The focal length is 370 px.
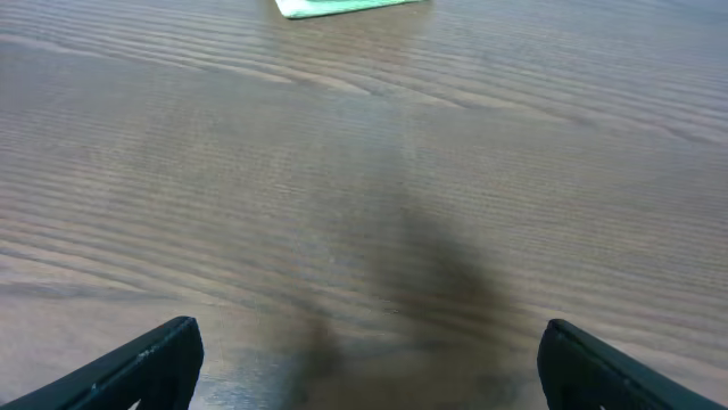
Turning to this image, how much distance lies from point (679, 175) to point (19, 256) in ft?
1.406

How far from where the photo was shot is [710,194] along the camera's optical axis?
25.7 cm

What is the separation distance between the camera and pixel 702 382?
0.618ft

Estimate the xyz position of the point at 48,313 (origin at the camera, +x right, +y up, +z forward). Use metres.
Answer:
(-0.165, -0.056, 0.189)

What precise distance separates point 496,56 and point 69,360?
1.209 feet

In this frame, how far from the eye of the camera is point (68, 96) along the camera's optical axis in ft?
0.900

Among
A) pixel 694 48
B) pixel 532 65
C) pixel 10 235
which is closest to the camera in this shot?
pixel 10 235

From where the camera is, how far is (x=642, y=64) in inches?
13.31

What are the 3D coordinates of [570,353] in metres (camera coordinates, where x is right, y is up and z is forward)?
(0.045, -0.033, 0.081)

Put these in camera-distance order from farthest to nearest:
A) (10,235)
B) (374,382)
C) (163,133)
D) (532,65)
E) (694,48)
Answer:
(694,48), (532,65), (163,133), (10,235), (374,382)

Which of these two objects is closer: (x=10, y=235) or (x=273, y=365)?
(x=273, y=365)

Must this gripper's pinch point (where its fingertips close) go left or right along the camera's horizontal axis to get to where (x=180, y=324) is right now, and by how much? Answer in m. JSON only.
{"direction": "left", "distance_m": 0.043}

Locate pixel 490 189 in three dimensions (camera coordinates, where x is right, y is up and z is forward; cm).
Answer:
(8.4, 1.1, 24.9)

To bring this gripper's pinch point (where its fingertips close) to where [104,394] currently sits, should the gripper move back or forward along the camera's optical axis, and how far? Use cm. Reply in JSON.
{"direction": "back", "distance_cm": 3.3}

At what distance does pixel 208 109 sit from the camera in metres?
0.274

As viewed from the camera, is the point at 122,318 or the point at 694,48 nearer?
the point at 122,318

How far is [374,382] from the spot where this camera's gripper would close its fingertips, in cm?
10.0

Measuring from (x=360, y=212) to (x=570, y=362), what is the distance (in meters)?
0.163

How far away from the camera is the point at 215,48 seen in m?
0.316

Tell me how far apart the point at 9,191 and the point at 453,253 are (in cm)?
27.6

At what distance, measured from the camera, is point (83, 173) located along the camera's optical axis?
0.779 ft

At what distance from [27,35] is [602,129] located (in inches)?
18.89

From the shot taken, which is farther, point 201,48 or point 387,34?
point 387,34

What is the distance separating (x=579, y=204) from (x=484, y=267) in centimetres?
8.8

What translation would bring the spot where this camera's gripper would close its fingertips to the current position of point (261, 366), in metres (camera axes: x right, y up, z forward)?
(-0.051, -0.045, 0.086)

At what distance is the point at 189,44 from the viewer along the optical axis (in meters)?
0.316

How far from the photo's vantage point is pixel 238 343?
0.186 meters
